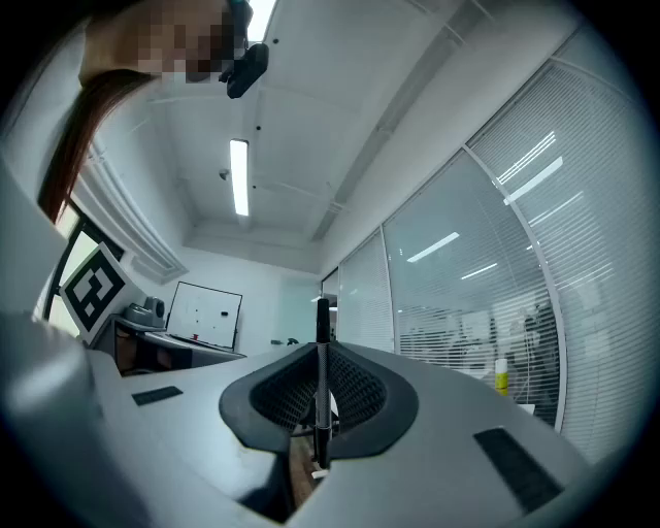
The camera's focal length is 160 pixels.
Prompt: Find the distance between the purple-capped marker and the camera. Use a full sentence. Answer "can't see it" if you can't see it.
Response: can't see it

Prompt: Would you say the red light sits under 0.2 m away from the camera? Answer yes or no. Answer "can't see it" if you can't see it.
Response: can't see it

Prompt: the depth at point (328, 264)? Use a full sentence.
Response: Seen from the camera, point (328, 264) lies at a depth of 2.95 m.

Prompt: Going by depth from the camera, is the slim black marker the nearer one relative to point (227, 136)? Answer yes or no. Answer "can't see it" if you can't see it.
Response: yes

